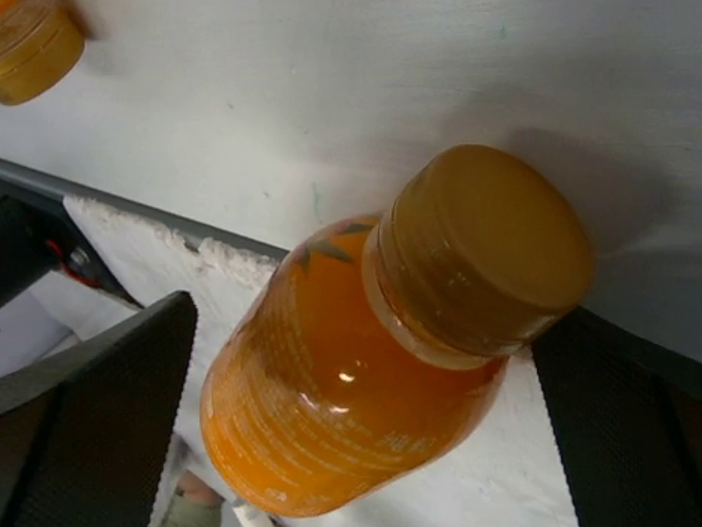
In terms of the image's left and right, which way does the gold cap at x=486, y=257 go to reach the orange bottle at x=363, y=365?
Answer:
left
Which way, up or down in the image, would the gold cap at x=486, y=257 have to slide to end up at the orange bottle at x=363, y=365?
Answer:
down
